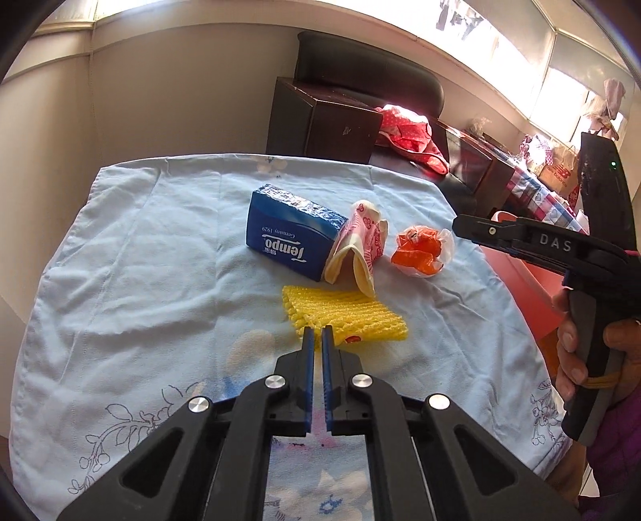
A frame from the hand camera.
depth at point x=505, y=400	5.9 in
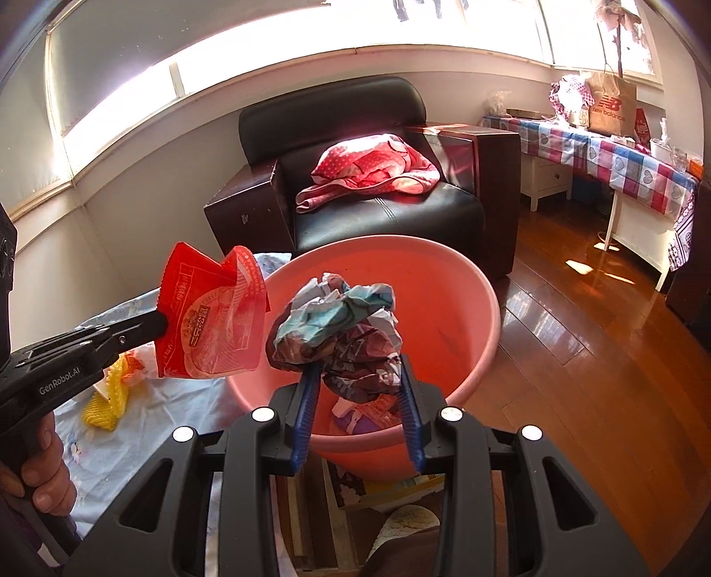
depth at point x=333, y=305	4.2 in
